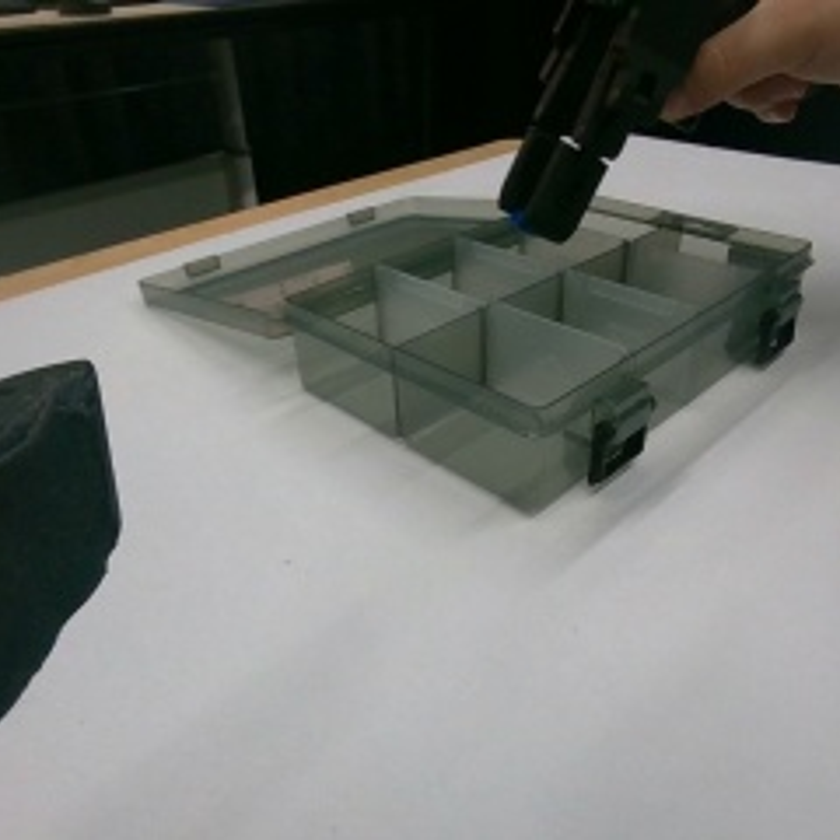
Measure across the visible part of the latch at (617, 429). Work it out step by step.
Real size ~ 3.3 cm
Edge pixels: (602, 480), (632, 383)
Size in the image = sqrt((632 - 602)**2 + (480 - 383)**2) = 102 px
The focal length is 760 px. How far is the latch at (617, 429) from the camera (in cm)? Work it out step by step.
Distance from the camera = focal length * real size / size in the image = 760 * 3.3 / 102 = 24.6 cm
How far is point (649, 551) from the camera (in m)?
0.23
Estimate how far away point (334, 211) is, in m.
0.54
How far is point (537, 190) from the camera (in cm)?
35.6
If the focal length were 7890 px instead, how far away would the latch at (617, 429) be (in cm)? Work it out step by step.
Distance from the camera = focal length * real size / size in the image = 7890 * 3.3 / 102 = 255.3 cm
